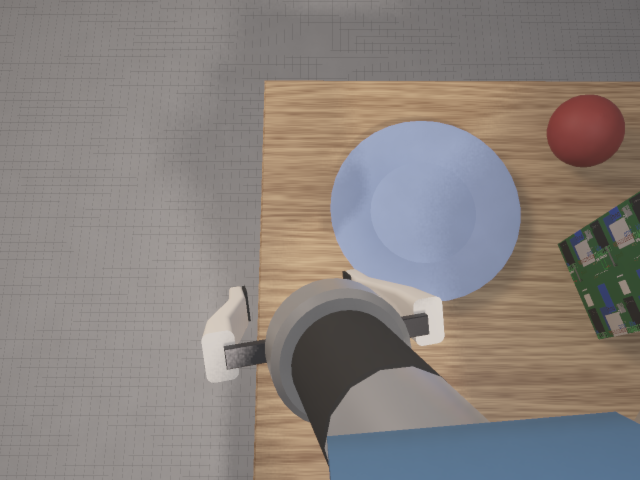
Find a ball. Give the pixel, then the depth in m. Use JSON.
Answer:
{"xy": [585, 130], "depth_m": 0.524}

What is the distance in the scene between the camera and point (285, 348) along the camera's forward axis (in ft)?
0.925

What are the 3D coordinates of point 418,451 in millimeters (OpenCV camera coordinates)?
(23, 49, 137)

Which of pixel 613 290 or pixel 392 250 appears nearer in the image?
pixel 613 290

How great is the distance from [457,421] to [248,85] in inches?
49.32

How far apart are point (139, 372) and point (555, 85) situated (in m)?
0.927

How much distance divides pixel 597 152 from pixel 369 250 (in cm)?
22.0

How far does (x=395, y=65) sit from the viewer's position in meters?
1.352

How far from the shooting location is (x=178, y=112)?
1.322 meters

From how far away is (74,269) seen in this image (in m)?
1.232

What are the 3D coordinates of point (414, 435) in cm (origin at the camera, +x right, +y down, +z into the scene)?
(2.3, 4.8, 14.8)

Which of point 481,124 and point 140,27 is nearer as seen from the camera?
point 481,124

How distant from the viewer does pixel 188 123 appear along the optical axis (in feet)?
4.315

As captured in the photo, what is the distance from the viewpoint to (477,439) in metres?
0.141

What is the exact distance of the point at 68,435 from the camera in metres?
1.149

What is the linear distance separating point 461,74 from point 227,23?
549 mm

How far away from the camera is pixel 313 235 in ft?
1.848

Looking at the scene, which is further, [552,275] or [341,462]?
[552,275]
